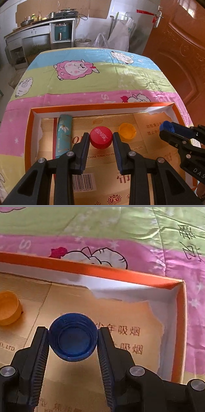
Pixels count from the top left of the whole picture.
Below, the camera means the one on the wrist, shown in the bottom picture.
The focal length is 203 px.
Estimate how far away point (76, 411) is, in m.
0.12
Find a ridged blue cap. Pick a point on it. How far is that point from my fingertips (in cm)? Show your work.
Where the fingertips would meet: at (76, 336), depth ≈ 12.9 cm
Ridged blue cap: at (73, 342), depth ≈ 12.0 cm
Ahead = object depth - fingertip depth = 12.0 - 12.9 = -0.9 cm
Right of the fingertips ≈ -0.2 cm
Down from the fingertips ≈ 0.1 cm
Distance = sqrt(ahead^2 + right^2 + down^2) = sqrt((-0.9)^2 + (-0.2)^2 + 0.1^2) = 0.9 cm
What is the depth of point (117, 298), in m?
0.17
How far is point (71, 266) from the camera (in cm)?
16.4
